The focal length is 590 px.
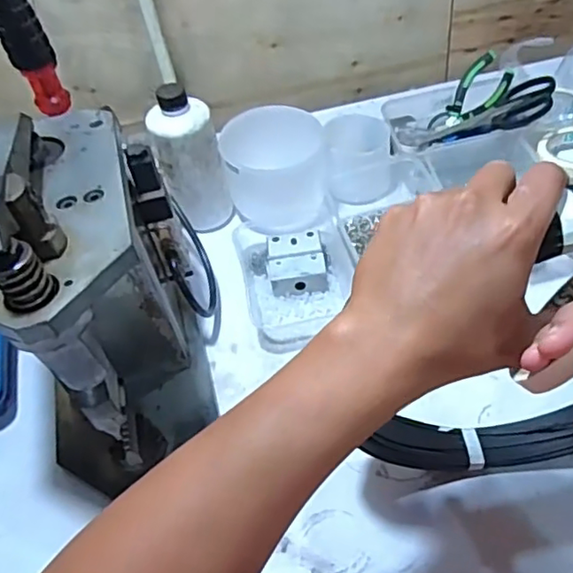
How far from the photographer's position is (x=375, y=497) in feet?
1.604

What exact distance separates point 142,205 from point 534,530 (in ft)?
1.475

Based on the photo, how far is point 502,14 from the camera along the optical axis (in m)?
1.034

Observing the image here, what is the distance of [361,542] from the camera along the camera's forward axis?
464 millimetres

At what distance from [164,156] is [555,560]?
56.5 cm

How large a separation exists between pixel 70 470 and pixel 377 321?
39.3 centimetres

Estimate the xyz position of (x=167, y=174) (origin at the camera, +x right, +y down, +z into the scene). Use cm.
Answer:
(-13.0, -11.7, 71.6)

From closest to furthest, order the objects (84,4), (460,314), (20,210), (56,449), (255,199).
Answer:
(460,314)
(20,210)
(56,449)
(255,199)
(84,4)

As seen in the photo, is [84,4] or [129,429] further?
[84,4]

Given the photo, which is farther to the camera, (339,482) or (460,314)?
(339,482)

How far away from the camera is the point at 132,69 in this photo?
987mm

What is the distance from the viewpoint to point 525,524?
44.6cm

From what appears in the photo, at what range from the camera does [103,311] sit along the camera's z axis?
0.538 metres

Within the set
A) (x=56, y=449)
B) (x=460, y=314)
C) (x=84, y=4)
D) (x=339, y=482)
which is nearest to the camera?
(x=460, y=314)

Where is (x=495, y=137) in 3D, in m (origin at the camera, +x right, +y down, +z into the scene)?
(0.252, -0.171, 0.727)

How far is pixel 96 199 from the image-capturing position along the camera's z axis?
1.548 ft

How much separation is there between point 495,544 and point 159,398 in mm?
342

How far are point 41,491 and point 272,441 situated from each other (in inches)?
14.23

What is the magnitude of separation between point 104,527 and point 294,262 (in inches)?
17.08

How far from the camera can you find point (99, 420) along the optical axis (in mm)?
463

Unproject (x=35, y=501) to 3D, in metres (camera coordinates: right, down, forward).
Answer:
(-0.227, 0.200, 0.539)

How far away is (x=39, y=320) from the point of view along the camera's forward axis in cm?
38.4

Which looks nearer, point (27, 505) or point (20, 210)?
point (20, 210)
